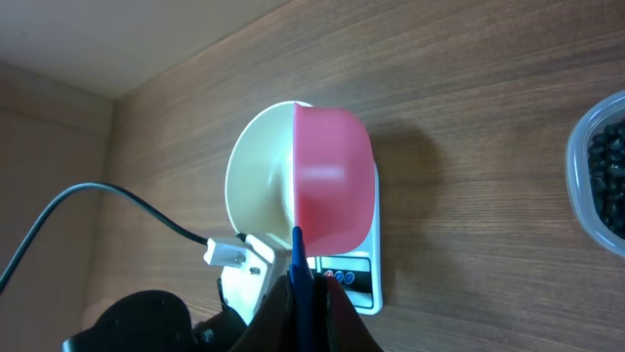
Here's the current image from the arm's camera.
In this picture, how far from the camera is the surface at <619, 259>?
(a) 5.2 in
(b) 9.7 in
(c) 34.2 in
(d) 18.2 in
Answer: b
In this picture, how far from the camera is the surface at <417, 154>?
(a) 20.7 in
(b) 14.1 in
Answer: b
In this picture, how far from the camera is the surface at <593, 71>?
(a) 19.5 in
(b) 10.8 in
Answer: b
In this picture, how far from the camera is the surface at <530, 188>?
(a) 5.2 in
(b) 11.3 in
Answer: b
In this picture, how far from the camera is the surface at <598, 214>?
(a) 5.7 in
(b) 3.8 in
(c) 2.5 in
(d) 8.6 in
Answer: d
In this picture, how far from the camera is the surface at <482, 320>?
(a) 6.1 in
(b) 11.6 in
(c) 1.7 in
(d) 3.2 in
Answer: b
